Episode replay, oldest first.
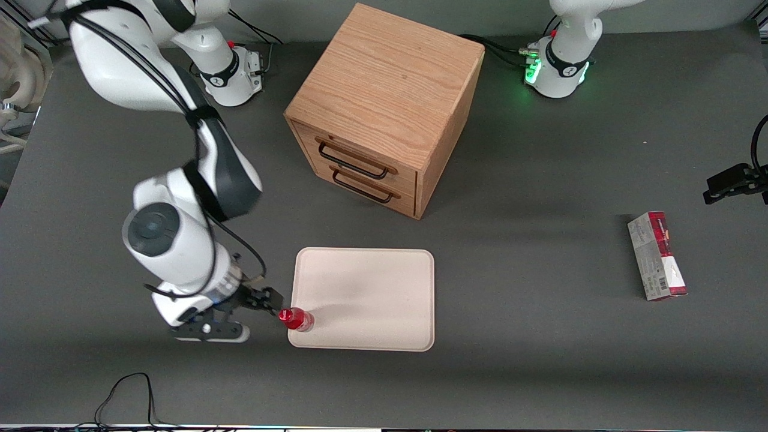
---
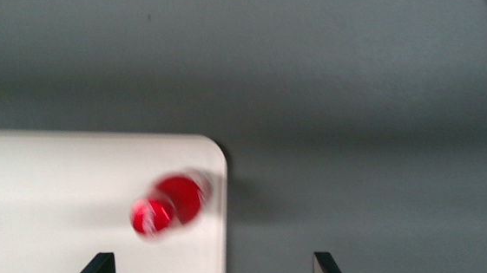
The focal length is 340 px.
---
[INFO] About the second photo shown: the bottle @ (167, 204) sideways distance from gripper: 0.05 metres left
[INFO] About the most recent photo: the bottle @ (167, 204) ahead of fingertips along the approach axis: 0.14 metres
